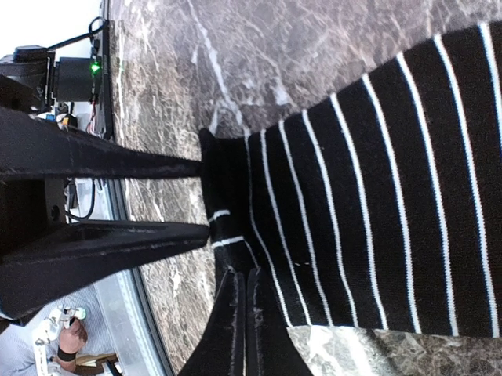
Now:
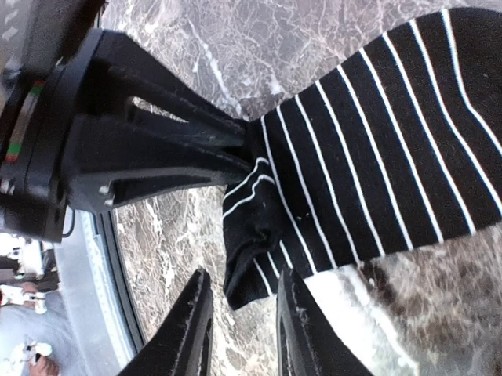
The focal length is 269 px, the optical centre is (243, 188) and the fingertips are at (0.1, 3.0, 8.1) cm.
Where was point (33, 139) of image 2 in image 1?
out of view
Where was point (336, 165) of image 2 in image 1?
[348, 216]
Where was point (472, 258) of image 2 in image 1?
[488, 357]
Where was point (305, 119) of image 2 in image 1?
[315, 146]
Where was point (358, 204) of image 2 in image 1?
[366, 271]
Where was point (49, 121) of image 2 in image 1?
out of view
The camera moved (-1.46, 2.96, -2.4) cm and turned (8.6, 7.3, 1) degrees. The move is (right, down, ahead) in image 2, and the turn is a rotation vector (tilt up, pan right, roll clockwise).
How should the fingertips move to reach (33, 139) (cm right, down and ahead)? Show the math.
In image 1: out of view, so can't triangulate
Depth ≈ 6.2 cm
Right of the camera ≈ -6.3 cm
Down from the camera ≈ -1.5 cm
From the fingertips = (right, down, depth) - fingertips = (-6.3, -1.5, 6.2) - (0.1, 3.0, 8.1) = (-6.4, -4.5, -1.9) cm
Between the fingers? no
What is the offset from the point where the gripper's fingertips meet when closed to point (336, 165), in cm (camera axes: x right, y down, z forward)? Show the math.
In image 1: (348, 216)
Lens distortion: small
Corrected for the turn = (348, 216) rotated by (-8.6, -7.3, -1) degrees = (313, 254)
Disparity in y = 254 - 165 = 89 px
Pixels from centre = 254 - 188 = 66 px
Depth = (focal length · move down - pixels from centre · move ahead) / disparity = (269 · 2.96 - 66 · (-2.4)) / 89 = (796.24 - (-158.4)) / 89 = 954.64 / 89 = 10.7 cm
Right of the camera ≈ 3.9 cm
Down from the camera ≈ -1.0 cm
From the fingertips = (right, down, depth) - fingertips = (3.9, -1.0, 10.7) - (0.1, 3.0, 8.1) = (3.8, -4.0, 2.6) cm
Between the fingers? no
